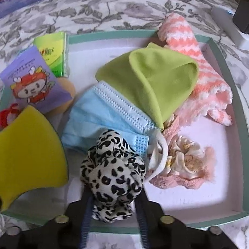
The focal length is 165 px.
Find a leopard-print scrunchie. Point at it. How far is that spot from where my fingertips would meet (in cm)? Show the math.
Where the fingertips would meet: pixel (113, 190), depth ≈ 12.9 cm
Leopard-print scrunchie: pixel (112, 176), depth ≈ 10.1 cm
Ahead = object depth − fingertip depth = 10.1 − 12.9 = -2.8 cm
Right of the fingertips ≈ -0.1 cm
Down from the fingertips ≈ -1.7 cm
Total distance = √(ahead² + right² + down²) = √((-2.8)² + (-0.1)² + (-1.7)²) = 3.3 cm
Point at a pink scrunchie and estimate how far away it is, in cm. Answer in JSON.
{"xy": [184, 162], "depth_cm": 11.5}
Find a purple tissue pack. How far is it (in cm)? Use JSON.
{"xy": [32, 82], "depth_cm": 15.2}
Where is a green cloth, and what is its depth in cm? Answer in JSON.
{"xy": [157, 77], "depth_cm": 12.6}
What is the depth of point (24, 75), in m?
0.156
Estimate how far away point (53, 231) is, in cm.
6.9
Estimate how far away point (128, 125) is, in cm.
14.7
